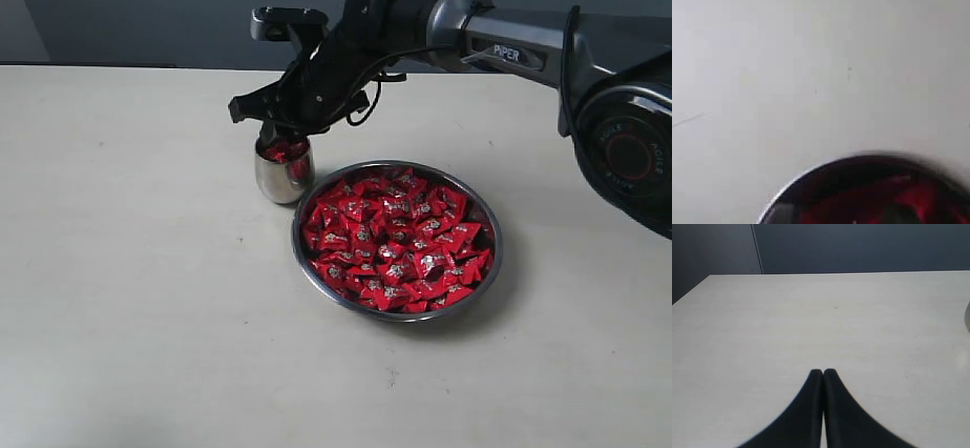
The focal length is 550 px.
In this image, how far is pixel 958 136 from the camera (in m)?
0.204

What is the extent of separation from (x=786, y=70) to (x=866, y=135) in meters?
0.045

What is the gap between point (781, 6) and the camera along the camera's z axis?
23.9cm

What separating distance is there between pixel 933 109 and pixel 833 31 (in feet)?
0.176

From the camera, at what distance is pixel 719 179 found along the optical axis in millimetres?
232

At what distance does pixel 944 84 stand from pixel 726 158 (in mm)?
94

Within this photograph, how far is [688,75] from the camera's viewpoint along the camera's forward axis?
0.812ft

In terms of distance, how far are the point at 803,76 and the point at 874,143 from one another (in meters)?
0.042

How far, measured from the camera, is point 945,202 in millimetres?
118

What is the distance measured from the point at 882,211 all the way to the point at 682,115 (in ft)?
0.495

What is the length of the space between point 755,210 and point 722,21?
84 mm

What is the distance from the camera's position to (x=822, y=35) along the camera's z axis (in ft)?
0.754

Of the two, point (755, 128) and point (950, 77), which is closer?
point (950, 77)

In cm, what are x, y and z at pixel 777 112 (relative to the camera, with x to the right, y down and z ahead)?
(-1.8, 0.0, 23.0)

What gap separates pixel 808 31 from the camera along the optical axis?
0.232m

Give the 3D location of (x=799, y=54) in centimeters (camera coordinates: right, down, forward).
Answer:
(-0.9, -2.4, 23.1)

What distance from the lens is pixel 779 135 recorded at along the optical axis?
0.227 metres

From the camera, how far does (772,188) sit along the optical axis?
8.79 inches

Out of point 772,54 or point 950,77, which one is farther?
point 772,54

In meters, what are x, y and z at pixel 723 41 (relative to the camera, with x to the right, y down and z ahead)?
(-0.043, -0.031, 0.245)
